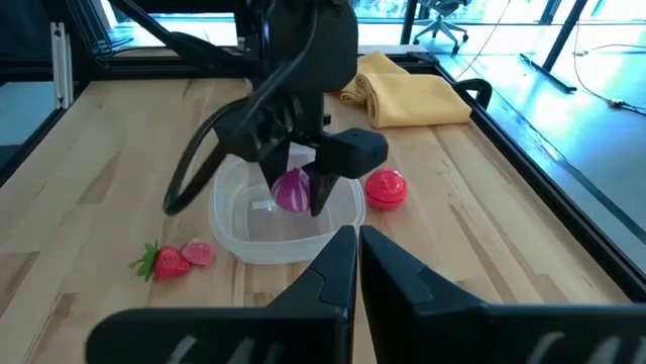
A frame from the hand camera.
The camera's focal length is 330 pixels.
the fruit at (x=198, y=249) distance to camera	35 centimetres
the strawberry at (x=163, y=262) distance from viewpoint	33 centimetres
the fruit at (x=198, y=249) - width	3 centimetres
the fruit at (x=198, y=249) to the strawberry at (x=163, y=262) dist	4 centimetres
